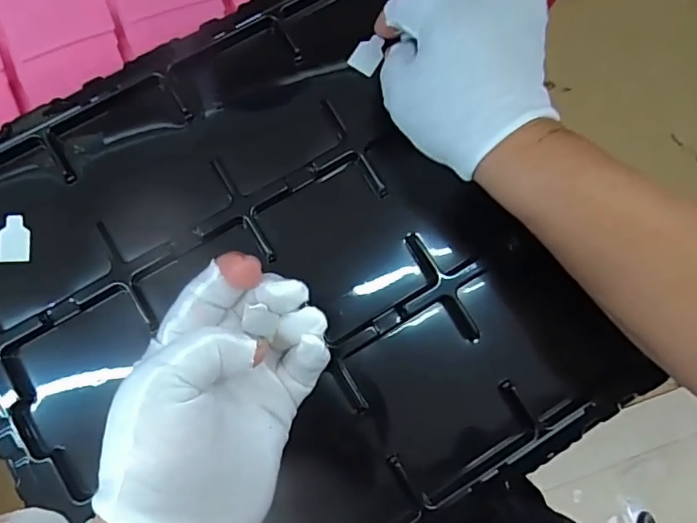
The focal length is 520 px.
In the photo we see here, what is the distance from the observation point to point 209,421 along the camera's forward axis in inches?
7.93

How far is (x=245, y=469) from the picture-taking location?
21.2 centimetres

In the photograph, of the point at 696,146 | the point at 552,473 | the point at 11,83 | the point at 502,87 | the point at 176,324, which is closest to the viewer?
the point at 176,324

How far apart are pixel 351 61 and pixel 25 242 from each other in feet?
0.755

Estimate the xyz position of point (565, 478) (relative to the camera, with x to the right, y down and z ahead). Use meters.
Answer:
(0.493, 0.497, 1.247)

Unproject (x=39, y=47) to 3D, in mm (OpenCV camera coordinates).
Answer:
(-214, -148, 346)

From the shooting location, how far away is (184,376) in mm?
200

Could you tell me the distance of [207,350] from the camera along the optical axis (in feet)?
0.683

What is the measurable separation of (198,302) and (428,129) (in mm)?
153

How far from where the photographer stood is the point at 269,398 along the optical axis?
0.823ft

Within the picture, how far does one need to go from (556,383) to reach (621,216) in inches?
7.65

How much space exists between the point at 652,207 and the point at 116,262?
0.280 m

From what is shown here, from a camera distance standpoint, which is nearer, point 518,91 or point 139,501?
point 139,501

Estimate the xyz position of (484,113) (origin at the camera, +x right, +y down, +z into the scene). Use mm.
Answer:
(67, -74, 269)

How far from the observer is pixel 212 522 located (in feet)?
0.651

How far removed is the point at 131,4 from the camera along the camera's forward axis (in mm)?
355

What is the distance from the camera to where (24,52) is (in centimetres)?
34.3

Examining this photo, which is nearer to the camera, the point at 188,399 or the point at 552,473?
the point at 188,399

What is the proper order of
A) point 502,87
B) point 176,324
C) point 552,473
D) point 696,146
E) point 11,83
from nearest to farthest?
point 176,324
point 502,87
point 11,83
point 696,146
point 552,473

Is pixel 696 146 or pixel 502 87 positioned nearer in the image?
pixel 502 87

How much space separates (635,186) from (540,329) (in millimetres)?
145

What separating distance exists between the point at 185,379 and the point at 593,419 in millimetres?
237

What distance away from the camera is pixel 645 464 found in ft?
3.738
